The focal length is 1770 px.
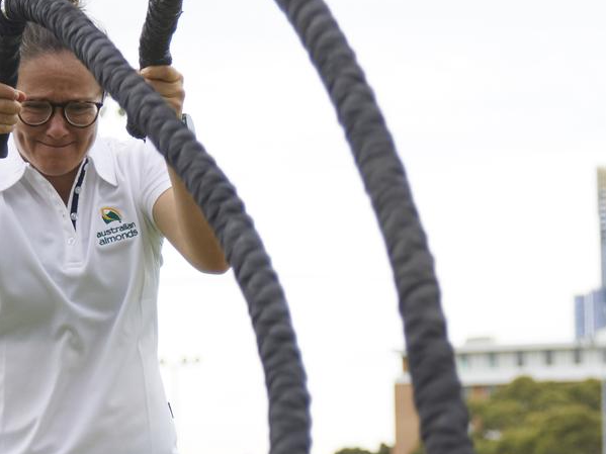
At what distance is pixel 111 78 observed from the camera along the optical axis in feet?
6.97

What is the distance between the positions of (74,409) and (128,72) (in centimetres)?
84

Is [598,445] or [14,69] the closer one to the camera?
[14,69]

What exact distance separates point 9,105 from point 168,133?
2.20 feet

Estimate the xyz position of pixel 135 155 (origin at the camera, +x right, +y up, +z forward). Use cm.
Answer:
(-29, 12, 305)

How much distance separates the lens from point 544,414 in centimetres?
5220

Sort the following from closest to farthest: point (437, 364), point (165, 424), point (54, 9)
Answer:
1. point (437, 364)
2. point (54, 9)
3. point (165, 424)

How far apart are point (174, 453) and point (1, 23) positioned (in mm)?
750

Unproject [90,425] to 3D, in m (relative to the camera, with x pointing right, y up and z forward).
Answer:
(-0.33, -0.31, 2.78)

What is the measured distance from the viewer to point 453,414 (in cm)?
149

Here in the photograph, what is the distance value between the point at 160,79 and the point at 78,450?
60cm

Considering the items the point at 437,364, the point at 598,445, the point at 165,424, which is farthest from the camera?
the point at 598,445

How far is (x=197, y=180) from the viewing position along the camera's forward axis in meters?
1.89

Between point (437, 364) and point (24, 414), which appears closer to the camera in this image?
point (437, 364)

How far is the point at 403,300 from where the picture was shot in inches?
60.1

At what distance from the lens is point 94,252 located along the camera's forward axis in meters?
2.82

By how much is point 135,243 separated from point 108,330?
6.2 inches

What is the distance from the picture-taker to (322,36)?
1740 mm

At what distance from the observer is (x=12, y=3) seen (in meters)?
2.71

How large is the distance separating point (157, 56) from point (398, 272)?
1.42 m

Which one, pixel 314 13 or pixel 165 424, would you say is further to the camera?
pixel 165 424

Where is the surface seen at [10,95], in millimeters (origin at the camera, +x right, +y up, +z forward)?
(-425, 191, 2577)

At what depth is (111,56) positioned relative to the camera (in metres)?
2.17
